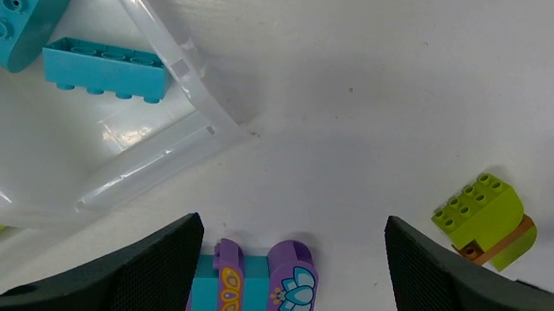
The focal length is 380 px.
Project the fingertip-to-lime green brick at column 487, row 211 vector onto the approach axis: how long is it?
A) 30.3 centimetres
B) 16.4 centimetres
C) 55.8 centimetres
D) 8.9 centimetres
D
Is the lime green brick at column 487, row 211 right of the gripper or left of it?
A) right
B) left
A
